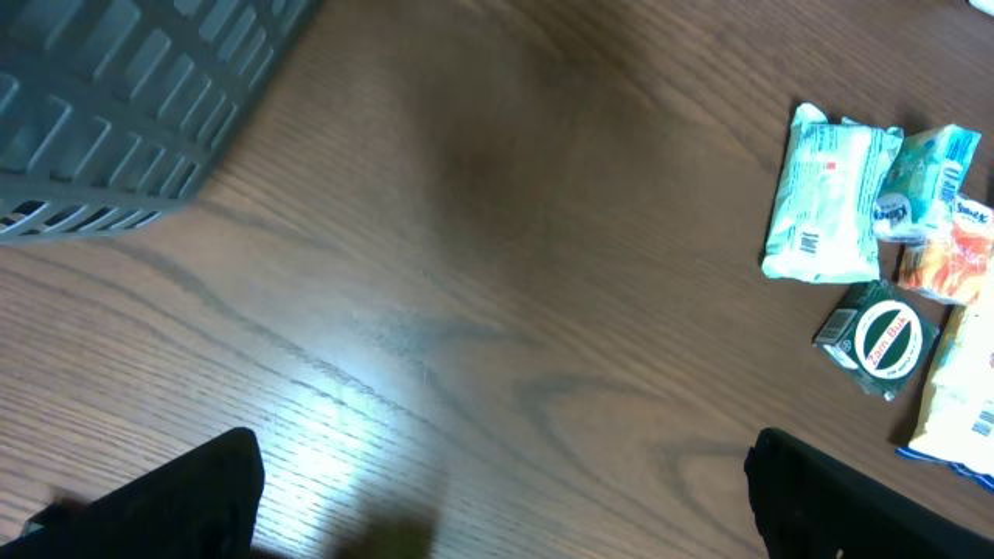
**Question:** Horizontal and vertical move so the jaws point at the chip bag at [841, 154]?
a) right 230 mm; up 0 mm b) left 230 mm; up 0 mm
**Answer:** a

**Question:** For the teal packet at [917, 201], what's the left/right correction for the gripper?
a) left 278 mm b) right 278 mm
**Answer:** b

**Question:** How much farther forward along the tool axis is the green packet at [875, 336] than the fingertips?
a) 231 mm b) 117 mm c) 457 mm
**Answer:** a

**Question:** How far does the hand have to reach forward to get level with the teal packet at [917, 201]?
a) 173 mm b) 253 mm
**Answer:** b

**Question:** how far left or right do the fingers have to go to be in line with the green packet at [875, 336]
a) right 266 mm b) left 266 mm
**Answer:** a

**Question:** If we only count the gripper's forward direction, how far is the chip bag at [841, 154] from the fingertips?
a) 271 mm b) 135 mm
**Answer:** a

